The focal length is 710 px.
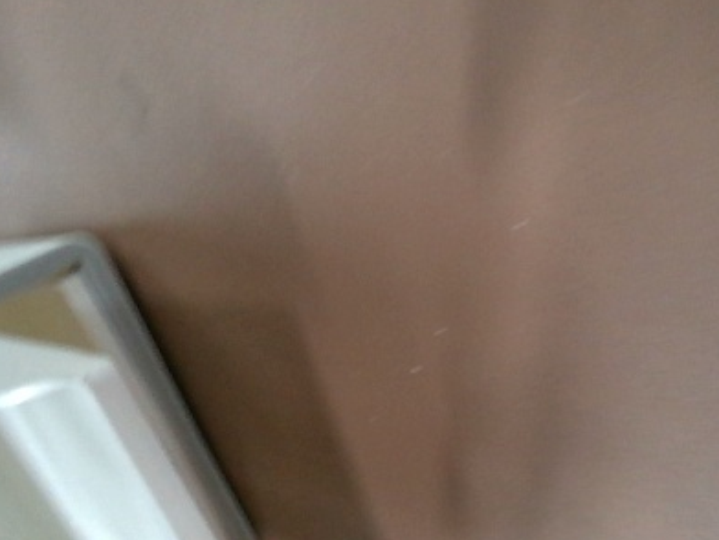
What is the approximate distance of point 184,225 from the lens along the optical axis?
34.7 centimetres

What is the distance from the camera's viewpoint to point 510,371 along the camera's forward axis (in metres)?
0.232

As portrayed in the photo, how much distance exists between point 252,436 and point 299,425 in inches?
2.24

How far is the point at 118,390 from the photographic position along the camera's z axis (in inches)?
10.85

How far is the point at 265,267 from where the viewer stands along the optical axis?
1.027ft

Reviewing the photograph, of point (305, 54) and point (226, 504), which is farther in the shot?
point (226, 504)

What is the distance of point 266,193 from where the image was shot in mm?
288

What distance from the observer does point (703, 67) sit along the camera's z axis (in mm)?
151

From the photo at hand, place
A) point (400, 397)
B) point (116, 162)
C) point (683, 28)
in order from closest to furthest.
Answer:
point (683, 28), point (400, 397), point (116, 162)

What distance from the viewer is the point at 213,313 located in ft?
1.203

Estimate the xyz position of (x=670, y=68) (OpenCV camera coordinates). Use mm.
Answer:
(69, -45, 156)

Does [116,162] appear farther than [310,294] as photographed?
Yes

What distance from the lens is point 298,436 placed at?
363mm

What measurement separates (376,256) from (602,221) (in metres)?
0.093

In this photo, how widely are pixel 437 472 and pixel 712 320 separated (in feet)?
0.485

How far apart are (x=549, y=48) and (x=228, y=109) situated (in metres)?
0.143

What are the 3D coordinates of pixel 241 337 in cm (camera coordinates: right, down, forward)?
(-5.8, 3.4, 35.7)

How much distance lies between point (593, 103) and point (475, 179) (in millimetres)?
45

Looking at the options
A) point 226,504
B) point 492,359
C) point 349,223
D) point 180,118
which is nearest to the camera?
point 492,359

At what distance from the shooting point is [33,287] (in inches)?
15.34

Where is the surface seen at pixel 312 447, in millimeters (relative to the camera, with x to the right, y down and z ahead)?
(-23, 89, 357)

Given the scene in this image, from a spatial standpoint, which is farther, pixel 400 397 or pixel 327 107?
pixel 400 397

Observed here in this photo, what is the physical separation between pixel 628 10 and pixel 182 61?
184mm
